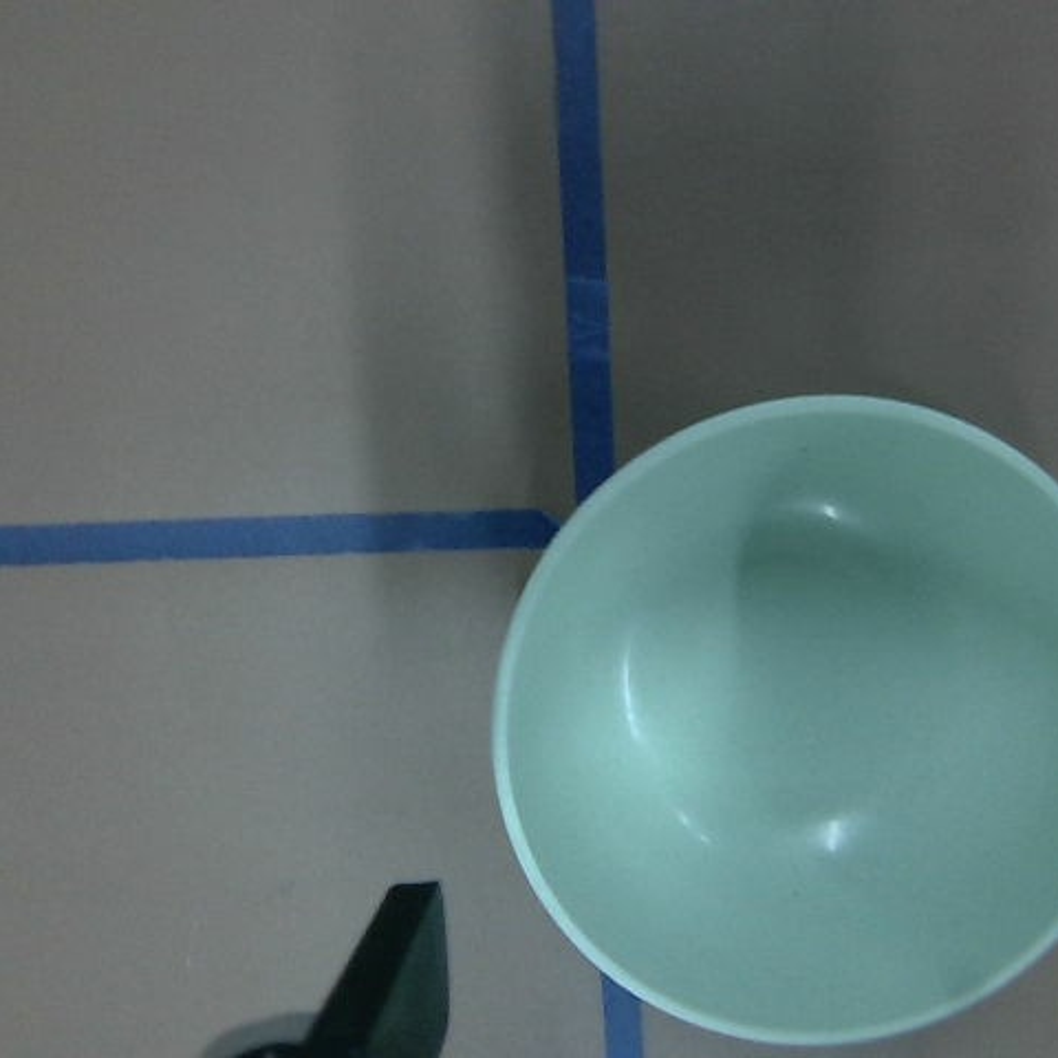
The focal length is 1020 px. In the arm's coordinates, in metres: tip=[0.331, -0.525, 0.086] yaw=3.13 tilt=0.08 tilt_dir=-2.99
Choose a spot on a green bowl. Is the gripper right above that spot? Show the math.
Green bowl: pixel (825, 693)
Going straight down, the gripper lands at: (695, 728)
Error right in the picture ≈ 0.033 m
Error up in the picture ≈ 0.006 m
Picture right, in the arm's axes = (cos(yaw), sin(yaw)) = (cos(3.13), sin(3.13)) = (-1.000, 0.012)
Picture up, in the arm's axes = (-sin(yaw), cos(yaw)) = (-0.012, -1.000)
Move = error right × picture right + error up × picture up = 0.033 × (-1.000, 0.012) + 0.006 × (-0.012, -1.000) = (-0.033, -0.006) m
Goal = tip + move = (0.331, -0.525) + (-0.033, -0.006) = (0.298, -0.531) m
Length of the move = √((-0.033)² + (-0.006)²) = 0.034 m
Lined up (within 0.02 m)? 0.034 ≥ 0.02, so no
